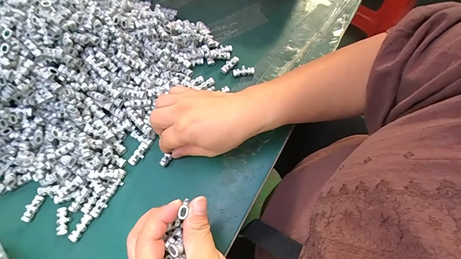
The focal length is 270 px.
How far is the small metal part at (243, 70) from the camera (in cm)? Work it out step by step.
Opposite edges: (232, 72), (254, 69)
True size: about 3.2 cm
Size in the image = sqrt((254 - 232)^2 + (72 - 69)^2) = 22 px
Depth = focal length * true size / size in the image = 270 * 3.2 / 22 = 39.3 cm
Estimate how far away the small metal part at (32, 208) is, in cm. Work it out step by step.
Opposite edges: (40, 195), (23, 221)
True size: about 3.6 cm
Size in the image = sqrt((40 - 23)^2 + (221 - 195)^2) = 31 px
Depth = focal length * true size / size in the image = 270 * 3.6 / 31 = 31.4 cm
